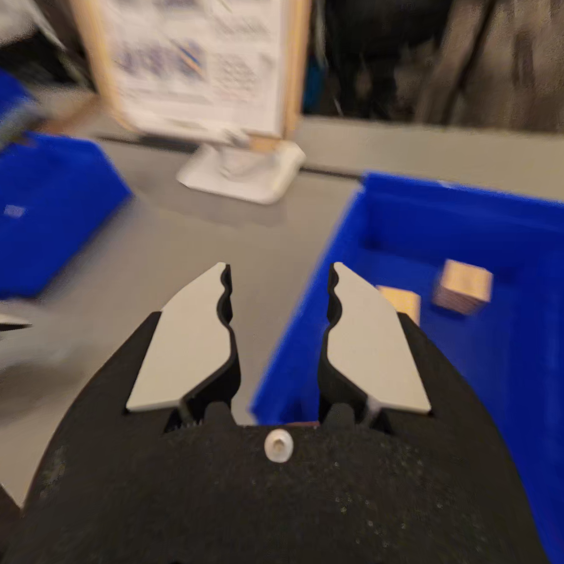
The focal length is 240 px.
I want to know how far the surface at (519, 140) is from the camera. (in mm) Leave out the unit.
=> 407
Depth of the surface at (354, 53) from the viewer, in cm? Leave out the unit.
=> 113.8
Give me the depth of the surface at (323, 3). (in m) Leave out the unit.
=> 1.092
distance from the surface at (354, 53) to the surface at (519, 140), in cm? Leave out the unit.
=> 112.9
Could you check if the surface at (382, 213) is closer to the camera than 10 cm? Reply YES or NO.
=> NO.
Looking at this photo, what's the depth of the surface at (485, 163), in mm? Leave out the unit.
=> 393
